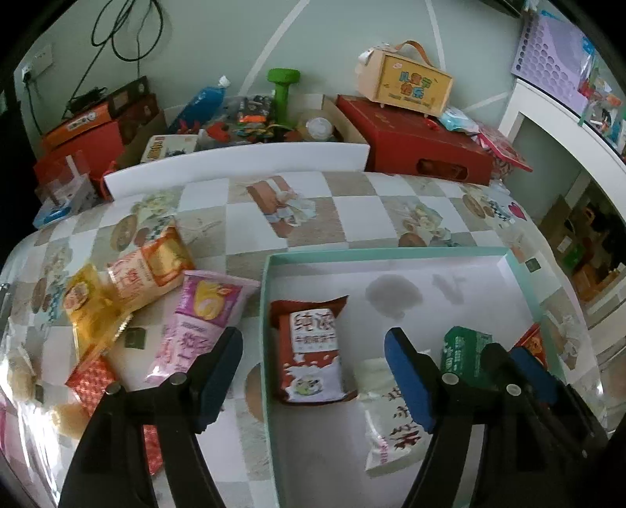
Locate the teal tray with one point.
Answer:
(524, 281)

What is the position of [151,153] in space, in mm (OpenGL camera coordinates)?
(-283, 203, -320)

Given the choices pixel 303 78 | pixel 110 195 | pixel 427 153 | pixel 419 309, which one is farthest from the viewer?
pixel 303 78

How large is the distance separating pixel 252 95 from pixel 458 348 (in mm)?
573

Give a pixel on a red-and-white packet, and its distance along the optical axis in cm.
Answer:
(311, 360), 14.9 cm

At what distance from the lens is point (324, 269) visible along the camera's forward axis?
21.2cm

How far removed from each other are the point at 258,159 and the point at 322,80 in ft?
1.17

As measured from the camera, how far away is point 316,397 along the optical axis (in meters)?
0.14

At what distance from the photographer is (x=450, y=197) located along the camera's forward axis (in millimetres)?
310

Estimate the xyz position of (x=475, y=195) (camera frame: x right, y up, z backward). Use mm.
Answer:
(279, 125, -328)

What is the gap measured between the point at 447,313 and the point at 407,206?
14.7 cm

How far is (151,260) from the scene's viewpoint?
0.553 feet

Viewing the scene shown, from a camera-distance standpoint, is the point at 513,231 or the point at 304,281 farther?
the point at 513,231

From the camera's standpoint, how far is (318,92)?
471mm

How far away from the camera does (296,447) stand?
0.437 ft

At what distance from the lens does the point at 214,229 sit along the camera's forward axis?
23.5cm

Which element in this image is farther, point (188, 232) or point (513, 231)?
point (513, 231)

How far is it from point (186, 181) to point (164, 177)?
34 millimetres

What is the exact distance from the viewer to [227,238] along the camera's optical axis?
231mm
